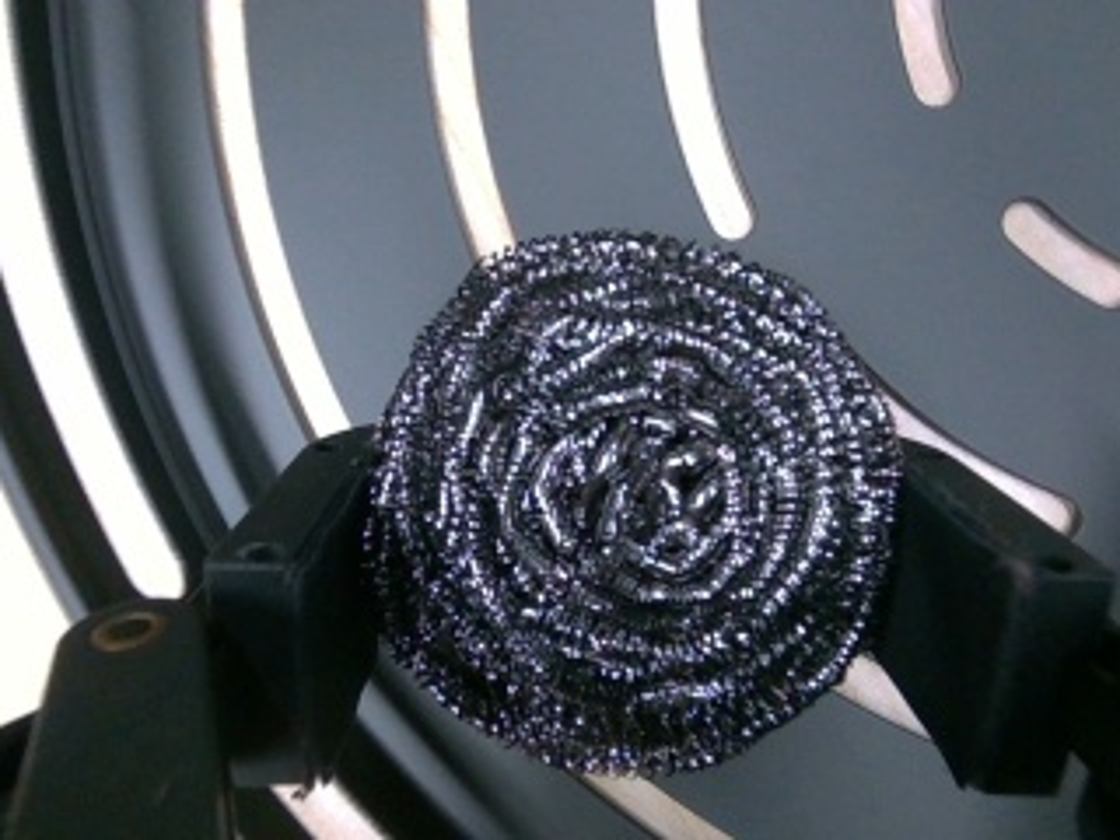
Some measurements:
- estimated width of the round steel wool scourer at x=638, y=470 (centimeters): 4.6
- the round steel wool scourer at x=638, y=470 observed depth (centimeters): 6.2
